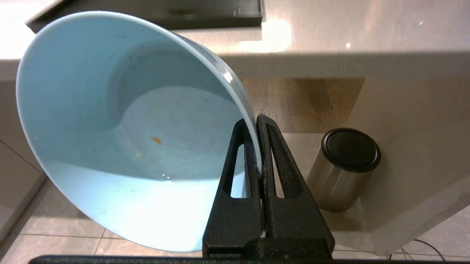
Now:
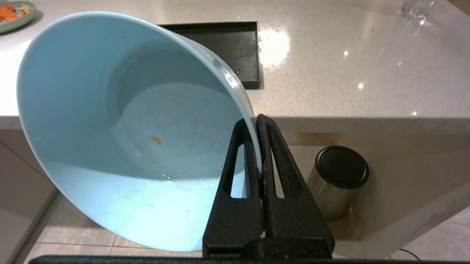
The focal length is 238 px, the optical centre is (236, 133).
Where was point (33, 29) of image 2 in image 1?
out of view
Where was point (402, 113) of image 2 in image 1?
[443, 48]
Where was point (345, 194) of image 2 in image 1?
[355, 178]
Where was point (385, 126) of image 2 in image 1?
[421, 66]
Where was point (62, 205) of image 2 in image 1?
[50, 195]
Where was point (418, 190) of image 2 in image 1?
[441, 168]
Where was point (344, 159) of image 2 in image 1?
[353, 142]
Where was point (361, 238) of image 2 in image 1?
[371, 229]
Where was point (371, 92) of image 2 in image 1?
[399, 31]
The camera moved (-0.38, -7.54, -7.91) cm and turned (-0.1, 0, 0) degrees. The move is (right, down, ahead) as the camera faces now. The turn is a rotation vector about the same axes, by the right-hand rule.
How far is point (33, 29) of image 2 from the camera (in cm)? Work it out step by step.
Same point in image 1: out of view, so can't triangulate
Estimated depth ≈ 63.6 cm
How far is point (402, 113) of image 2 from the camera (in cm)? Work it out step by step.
Same point in image 1: (443, 48)
Lens distortion: small
Corrected for the turn = (443, 48) rotated by (0.1, 0, 0) degrees = (443, 48)
Disparity in y = 48 − 113 = -65 px
Pixels from centre = 48 − 133 = -85 px
Depth = (focal length × move down − pixels from centre × move ahead) ÷ disparity = (238 × (-7.54) − (-85) × (-7.91)) ÷ (-65) = (-1794.52 − 672.35) ÷ (-65) = -2466.87 ÷ (-65) = 38.0 cm
